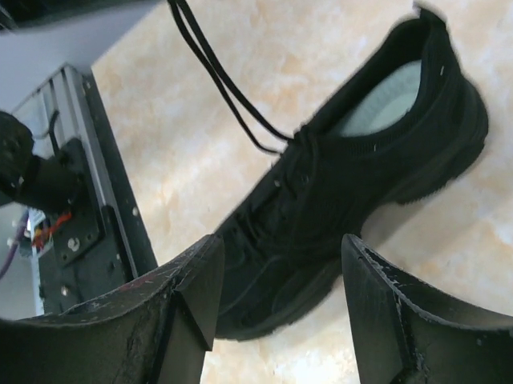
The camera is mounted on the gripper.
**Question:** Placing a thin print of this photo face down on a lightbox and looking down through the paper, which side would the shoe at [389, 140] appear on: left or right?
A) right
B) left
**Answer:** B

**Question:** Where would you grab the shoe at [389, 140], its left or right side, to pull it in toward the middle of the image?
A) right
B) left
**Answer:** B

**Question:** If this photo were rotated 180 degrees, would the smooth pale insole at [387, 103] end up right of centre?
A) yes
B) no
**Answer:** B

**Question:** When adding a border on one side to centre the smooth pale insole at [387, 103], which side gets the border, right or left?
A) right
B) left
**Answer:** A

